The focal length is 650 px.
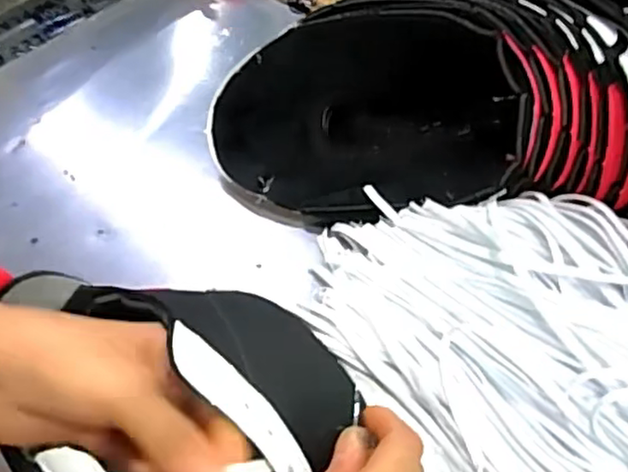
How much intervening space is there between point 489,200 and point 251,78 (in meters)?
0.203

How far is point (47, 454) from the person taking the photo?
11.82 inches

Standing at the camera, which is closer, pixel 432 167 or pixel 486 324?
pixel 486 324

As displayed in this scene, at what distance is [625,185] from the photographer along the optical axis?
0.391 m

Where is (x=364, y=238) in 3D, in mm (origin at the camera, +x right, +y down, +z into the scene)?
(35, 1, 441)

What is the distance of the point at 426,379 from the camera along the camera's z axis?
386mm

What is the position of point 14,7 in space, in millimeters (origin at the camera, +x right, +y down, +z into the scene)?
(-297, -227, 640)

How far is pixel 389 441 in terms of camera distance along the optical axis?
297mm

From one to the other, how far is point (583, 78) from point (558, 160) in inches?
2.10

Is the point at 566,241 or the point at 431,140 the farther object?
the point at 431,140

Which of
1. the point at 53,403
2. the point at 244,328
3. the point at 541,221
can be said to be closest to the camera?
the point at 53,403

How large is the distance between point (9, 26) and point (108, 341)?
46.5cm

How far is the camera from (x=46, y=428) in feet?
0.976

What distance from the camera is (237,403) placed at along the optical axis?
0.305 m

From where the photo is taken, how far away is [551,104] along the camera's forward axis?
0.390 metres

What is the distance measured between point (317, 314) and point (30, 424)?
18.0cm

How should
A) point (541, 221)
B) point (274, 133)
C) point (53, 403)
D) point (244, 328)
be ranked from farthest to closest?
1. point (274, 133)
2. point (541, 221)
3. point (244, 328)
4. point (53, 403)

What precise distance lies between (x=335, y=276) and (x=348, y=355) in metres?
0.052

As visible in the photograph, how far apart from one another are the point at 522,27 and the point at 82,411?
1.068ft

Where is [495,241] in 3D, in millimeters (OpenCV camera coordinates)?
(113, 3, 405)

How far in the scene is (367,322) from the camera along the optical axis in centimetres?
41.5

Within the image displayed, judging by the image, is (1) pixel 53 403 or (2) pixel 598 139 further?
(2) pixel 598 139

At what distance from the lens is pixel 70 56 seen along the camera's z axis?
0.626 meters
